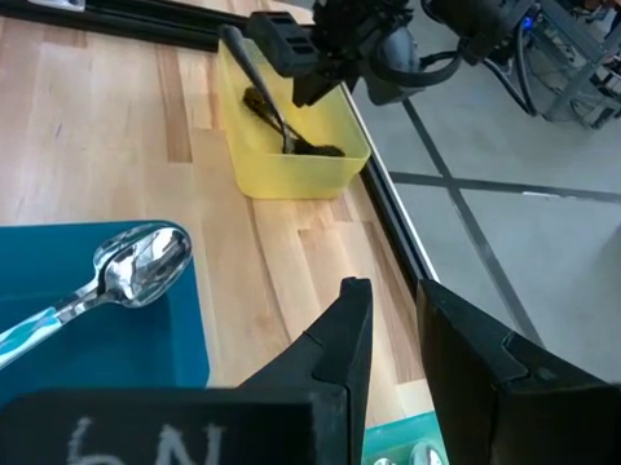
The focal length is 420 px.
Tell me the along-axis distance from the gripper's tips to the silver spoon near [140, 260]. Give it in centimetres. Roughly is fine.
14 centimetres
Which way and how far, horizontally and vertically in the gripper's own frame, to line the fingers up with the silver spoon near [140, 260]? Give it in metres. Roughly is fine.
left 0.15 metres, down 0.05 metres
